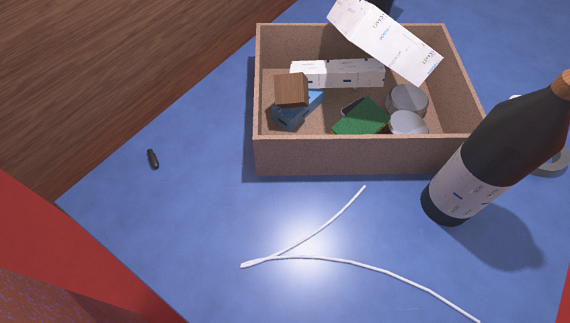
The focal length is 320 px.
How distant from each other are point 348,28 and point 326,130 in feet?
0.747

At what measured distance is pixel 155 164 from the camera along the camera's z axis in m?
0.613

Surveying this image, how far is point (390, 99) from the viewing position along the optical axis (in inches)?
26.83

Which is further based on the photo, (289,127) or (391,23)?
(289,127)

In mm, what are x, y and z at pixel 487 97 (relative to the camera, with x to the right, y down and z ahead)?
(465, -146, 739)

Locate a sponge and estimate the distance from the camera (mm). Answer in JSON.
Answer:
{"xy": [362, 120], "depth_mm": 612}

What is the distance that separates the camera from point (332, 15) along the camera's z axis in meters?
0.612

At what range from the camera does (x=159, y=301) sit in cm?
116.8

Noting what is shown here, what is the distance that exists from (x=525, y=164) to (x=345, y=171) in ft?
0.930

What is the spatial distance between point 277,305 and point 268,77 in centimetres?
49.5

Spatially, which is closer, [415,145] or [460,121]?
[415,145]

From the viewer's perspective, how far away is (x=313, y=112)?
701 millimetres

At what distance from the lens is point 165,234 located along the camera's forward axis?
55.5 centimetres

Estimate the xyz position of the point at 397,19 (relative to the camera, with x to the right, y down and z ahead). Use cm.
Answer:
(31.1, -39.2, 88.7)

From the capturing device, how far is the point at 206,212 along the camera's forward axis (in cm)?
57.8

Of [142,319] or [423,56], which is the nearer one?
[423,56]

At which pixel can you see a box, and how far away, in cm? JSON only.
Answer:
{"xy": [384, 40], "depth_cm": 47.5}

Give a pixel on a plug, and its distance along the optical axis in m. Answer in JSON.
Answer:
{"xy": [152, 159], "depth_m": 0.618}

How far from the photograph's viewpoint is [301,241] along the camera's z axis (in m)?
0.549

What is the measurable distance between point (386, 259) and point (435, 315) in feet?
0.343

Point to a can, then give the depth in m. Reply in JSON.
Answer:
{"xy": [406, 99], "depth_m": 0.679}
